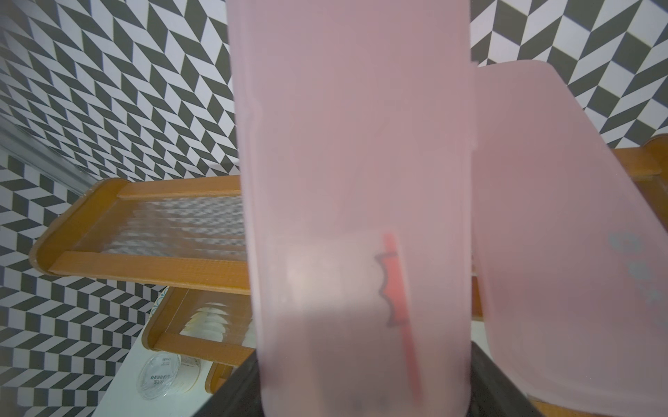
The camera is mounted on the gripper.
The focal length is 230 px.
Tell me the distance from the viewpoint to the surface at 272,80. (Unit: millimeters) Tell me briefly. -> The z-distance from the camera to the surface at 272,80 is 64 mm.
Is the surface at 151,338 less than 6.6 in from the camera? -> no
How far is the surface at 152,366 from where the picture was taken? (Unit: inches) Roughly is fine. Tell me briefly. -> The surface at 152,366 lies at roughly 15 in from the camera.
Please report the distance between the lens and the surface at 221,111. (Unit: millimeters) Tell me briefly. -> The range from the camera to the surface at 221,111 is 292 mm.
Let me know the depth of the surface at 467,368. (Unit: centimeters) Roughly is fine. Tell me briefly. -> The surface at 467,368 lies at roughly 8 cm from the camera.
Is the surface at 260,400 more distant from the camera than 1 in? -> yes
